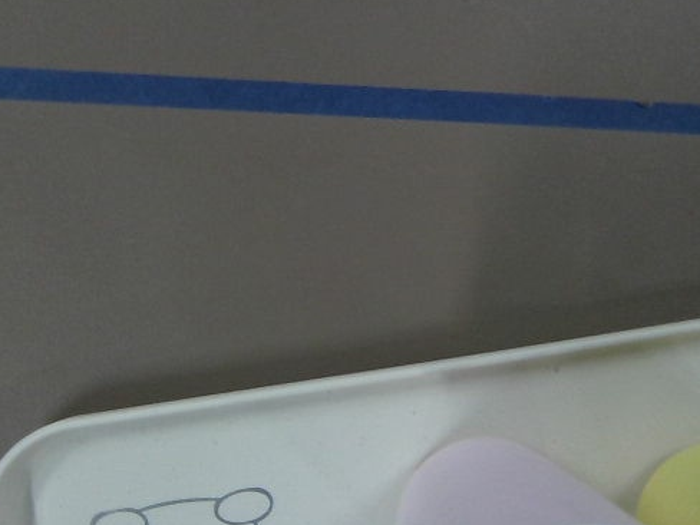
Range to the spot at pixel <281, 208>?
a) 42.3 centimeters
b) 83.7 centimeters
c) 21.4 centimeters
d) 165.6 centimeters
c)
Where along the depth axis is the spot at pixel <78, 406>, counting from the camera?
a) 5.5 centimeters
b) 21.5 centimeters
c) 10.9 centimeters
b)
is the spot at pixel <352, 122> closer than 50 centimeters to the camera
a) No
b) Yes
b)
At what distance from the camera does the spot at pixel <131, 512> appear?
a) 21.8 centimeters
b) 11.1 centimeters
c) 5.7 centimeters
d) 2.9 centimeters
a)
